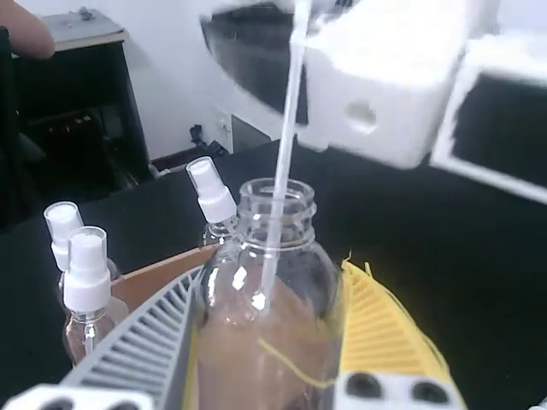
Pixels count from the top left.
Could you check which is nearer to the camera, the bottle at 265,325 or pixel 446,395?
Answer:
pixel 446,395
